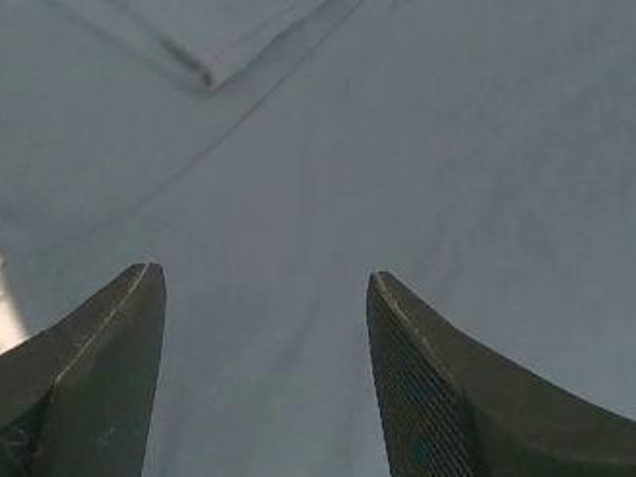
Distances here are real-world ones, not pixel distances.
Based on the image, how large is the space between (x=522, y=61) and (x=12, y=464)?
320 mm

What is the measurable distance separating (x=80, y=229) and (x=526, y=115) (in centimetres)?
20.4

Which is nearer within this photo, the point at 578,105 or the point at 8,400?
the point at 8,400

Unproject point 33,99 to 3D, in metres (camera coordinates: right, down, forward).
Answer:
(-0.120, -0.059, 0.311)

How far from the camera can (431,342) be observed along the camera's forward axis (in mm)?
105

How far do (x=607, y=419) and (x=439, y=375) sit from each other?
2.0cm

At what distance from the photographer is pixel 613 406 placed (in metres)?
0.366

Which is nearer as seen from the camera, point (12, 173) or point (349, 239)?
point (12, 173)

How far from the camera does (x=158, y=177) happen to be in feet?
1.058

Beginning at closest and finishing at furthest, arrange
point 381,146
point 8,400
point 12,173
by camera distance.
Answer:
point 8,400
point 12,173
point 381,146

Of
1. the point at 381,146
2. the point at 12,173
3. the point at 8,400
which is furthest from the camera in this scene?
the point at 381,146

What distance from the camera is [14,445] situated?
68mm

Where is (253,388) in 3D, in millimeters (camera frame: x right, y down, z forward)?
(-29, 65, 337)

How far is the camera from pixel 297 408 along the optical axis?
34.1 cm

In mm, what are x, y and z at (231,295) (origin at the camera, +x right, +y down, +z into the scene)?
(-38, 25, 332)

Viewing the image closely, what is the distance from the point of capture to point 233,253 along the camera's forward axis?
331mm

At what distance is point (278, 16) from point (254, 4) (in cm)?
1.1

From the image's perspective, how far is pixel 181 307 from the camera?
12.94 inches

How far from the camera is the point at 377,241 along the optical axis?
34.1 cm

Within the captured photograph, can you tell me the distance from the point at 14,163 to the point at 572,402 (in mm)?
278

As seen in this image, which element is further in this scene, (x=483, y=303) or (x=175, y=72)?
(x=483, y=303)

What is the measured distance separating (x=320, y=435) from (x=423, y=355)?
255mm

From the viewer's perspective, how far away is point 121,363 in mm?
109
